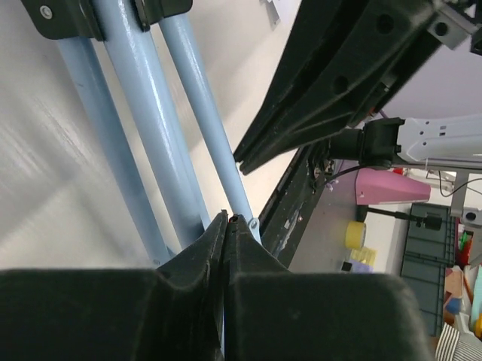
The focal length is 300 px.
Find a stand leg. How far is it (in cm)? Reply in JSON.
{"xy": [77, 52], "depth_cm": 11.8}
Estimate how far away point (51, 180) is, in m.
0.164
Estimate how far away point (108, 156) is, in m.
0.142
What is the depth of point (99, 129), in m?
0.135
